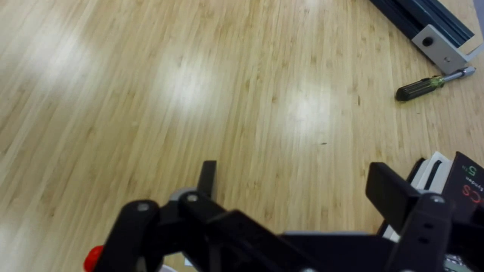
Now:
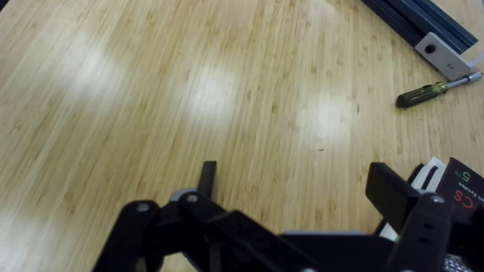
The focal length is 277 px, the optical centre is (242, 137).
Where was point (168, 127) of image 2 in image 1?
[161, 118]
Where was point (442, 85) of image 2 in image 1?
[440, 79]
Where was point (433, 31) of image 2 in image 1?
[432, 23]
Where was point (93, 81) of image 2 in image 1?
[72, 65]
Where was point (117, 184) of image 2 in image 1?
[104, 182]
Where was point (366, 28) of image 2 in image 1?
[364, 18]
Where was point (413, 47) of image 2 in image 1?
[410, 39]
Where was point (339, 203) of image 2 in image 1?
[344, 199]
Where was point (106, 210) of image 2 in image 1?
[91, 212]
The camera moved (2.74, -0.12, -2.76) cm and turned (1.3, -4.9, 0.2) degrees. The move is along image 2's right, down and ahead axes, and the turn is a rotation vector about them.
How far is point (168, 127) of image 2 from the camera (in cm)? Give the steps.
Match in image 1: (161, 118)
Lens distortion: small
With the camera's turn undone = (161, 118) rotated by (-1.3, 4.9, -0.2) degrees = (186, 125)
Disparity in x = 186 − 168 = 18 px
Pixels from centre = 186 − 242 = -56 px
Depth = (focal length × move right − pixels from centre × move ahead) / disparity = (277 × 2.74 − (-56) × (-2.76)) / 18 = (758.98 − 154.56) / 18 = 604.42 / 18 = 33.6 cm
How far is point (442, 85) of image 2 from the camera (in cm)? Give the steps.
Match in image 1: (440, 79)
Lens distortion: small
With the camera's turn undone = (440, 79) rotated by (-1.3, 4.9, -0.2) degrees = (477, 81)
Disparity in x = 477 − 442 = 35 px
Pixels from centre = 477 − 242 = 235 px
Depth = (focal length × move right − pixels from centre × move ahead) / disparity = (277 × 2.74 − 235 × (-2.76)) / 35 = (758.98 − (-648.6)) / 35 = 1407.58 / 35 = 40.2 cm
